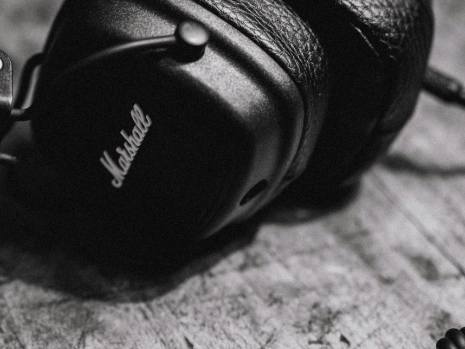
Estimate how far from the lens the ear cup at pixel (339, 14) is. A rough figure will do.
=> 32 cm
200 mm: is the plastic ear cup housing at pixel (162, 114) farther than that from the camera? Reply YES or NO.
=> YES
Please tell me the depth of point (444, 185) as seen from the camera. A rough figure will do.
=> 39 cm
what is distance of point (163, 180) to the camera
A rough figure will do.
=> 31 cm
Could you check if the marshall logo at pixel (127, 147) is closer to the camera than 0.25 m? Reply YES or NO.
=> NO
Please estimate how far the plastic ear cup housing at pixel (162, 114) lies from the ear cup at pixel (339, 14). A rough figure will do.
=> 6 cm
